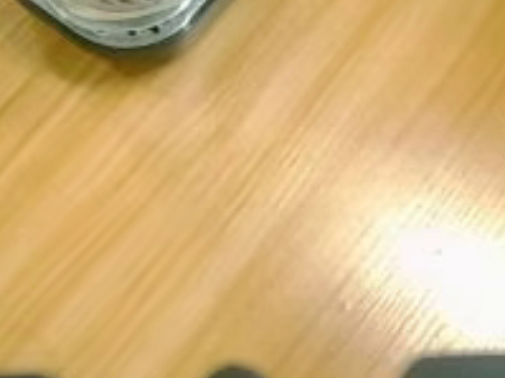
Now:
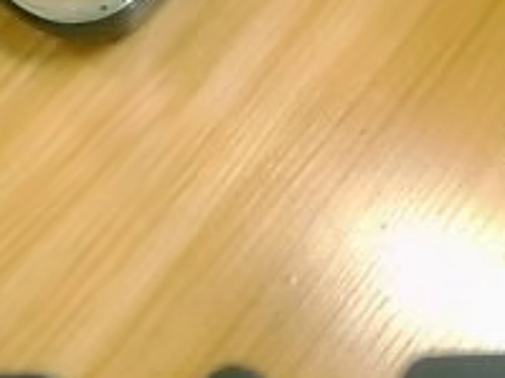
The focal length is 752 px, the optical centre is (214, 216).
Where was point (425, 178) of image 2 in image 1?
[480, 201]
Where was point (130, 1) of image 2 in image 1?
[183, 24]
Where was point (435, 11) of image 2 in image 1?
[489, 28]
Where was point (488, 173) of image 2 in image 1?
out of view
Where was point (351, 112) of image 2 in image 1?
[405, 133]
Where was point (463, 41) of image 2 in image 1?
out of view
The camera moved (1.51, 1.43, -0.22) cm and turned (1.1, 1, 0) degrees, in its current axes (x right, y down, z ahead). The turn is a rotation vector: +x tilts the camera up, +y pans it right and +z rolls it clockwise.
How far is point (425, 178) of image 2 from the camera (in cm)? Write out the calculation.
Same point in image 1: (480, 201)
Lens distortion: small
With the camera's turn undone = (480, 201) rotated by (-1.1, -1, 0) degrees = (465, 215)
Shift in x = 465 - 425 = 40 px
Pixels from centre = 465 - 214 = 251 px
Depth = (focal length · move right - pixels from centre · move ahead) / shift = (752 · 1.51 - 251 · (-0.22)) / 40 = (1135.52 - (-55.22)) / 40 = 1190.74 / 40 = 29.8 cm
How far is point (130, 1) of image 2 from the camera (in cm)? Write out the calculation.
Same point in image 1: (183, 24)
Lens distortion: small
With the camera's turn undone = (183, 24) rotated by (-1.1, -1, 0) degrees = (170, 39)
Shift in x = 170 - 130 = 40 px
Pixels from centre = 170 - 214 = -44 px
Depth = (focal length · move right - pixels from centre · move ahead) / shift = (752 · 1.51 - (-44) · (-0.22)) / 40 = (1135.52 - 9.68) / 40 = 1125.84 / 40 = 28.1 cm
